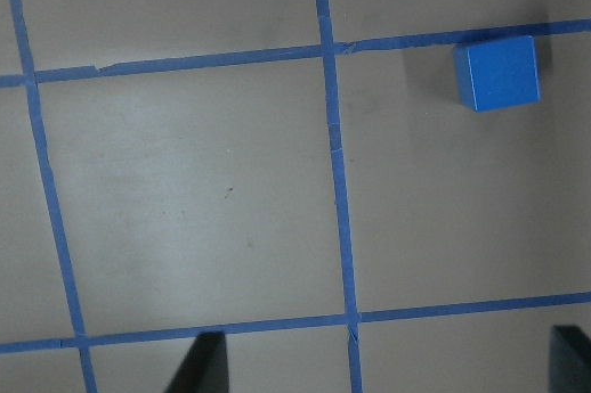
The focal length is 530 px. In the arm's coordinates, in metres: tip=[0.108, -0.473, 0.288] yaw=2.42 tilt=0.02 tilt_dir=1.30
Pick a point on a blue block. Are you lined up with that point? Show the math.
Blue block: pixel (496, 72)
Going straight down, the gripper lands at: (357, 173)
Offset right in the picture ≈ 0.102 m
Offset up in the picture ≈ 0.081 m
Picture right, in the arm's axes = (cos(yaw), sin(yaw)) = (cos(2.42), sin(2.42)) = (-0.751, 0.661)
Picture up, in the arm's axes = (-sin(yaw), cos(yaw)) = (-0.661, -0.751)
Move = offset right × picture right + offset up × picture up = 0.102 × (-0.751, 0.661) + 0.081 × (-0.661, -0.751) = (-0.130, 0.007) m
New position = tip + move = (0.108, -0.473) + (-0.130, 0.007) = (-0.022, -0.466) m
Distance to move = √((-0.130)² + 0.007²) = 0.130 m
Lined up (within 0.02 m)? 0.130 ≥ 0.02, so no
